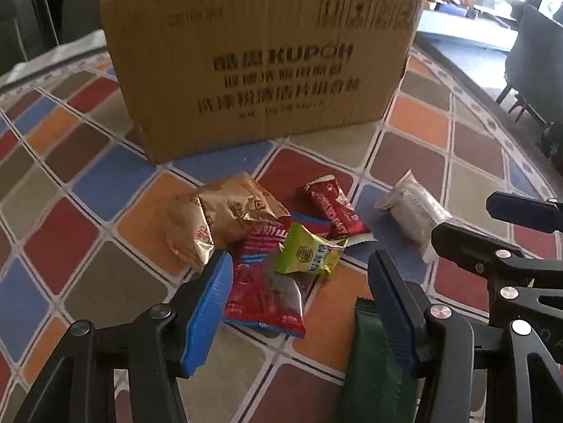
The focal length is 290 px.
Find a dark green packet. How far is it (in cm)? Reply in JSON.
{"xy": [375, 371], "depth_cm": 13.7}
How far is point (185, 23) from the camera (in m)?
0.14
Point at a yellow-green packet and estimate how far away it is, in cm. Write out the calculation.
Position in the image: (309, 253)
Endpoints: (282, 246), (336, 264)
Apparent size = sqrt((336 - 282)**2 + (264 - 246)**2) = 57 px
Physical size ~ 3.4 cm
Distance = focal length * physical size / apparent size = 290 * 3.4 / 57 = 17.3 cm
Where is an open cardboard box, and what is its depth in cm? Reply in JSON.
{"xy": [257, 48], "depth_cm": 17.6}
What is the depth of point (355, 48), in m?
0.20
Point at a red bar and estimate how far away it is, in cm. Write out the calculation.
Position in the image: (335, 210)
Endpoints: (323, 216), (348, 200)
Apparent size = sqrt((348 - 323)**2 + (216 - 200)**2) = 30 px
Physical size ~ 2.1 cm
Distance = focal length * physical size / apparent size = 290 * 2.1 / 30 = 20.3 cm
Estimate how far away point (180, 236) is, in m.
0.16
